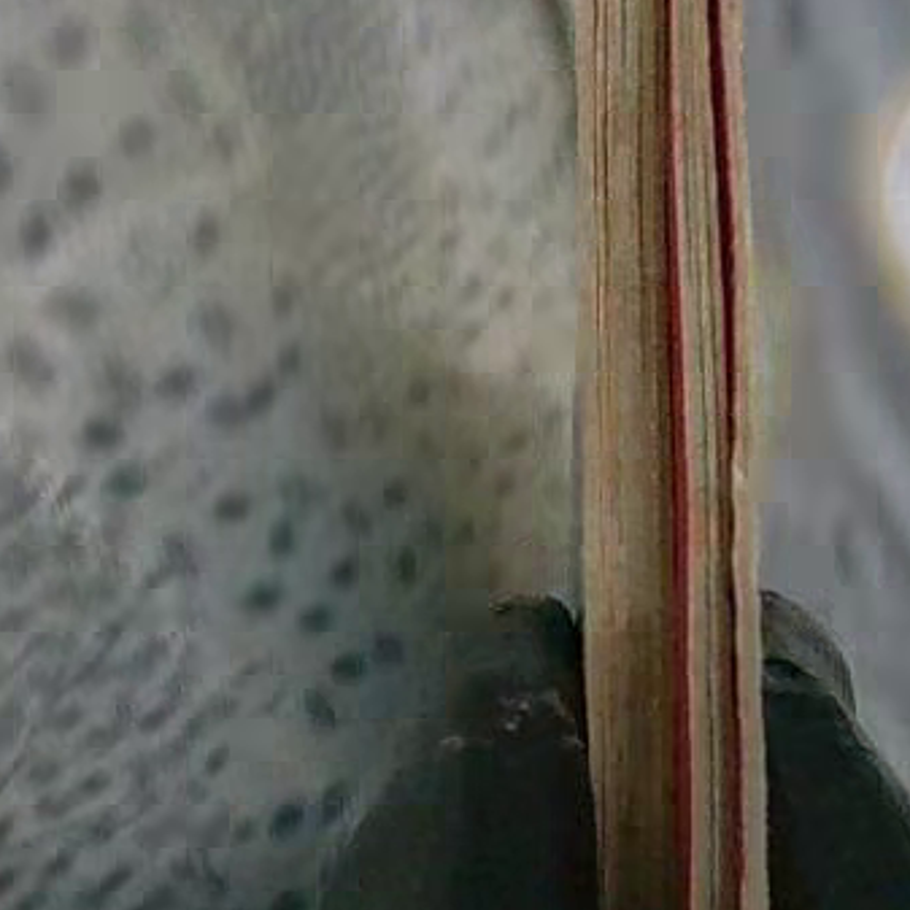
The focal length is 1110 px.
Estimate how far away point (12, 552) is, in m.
0.15
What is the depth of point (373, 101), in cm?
26.0
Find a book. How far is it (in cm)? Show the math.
Pixel: (668, 279)
Edges: (584, 589), (754, 587)
Span in pixels = √((754 - 584)² + (589 - 587)²) = 170 px
True span ≈ 1.1 cm
Depth = focal length × true span / span in pixels = 1110 × 1.1 / 170 = 7.2 cm
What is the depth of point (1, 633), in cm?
15.1
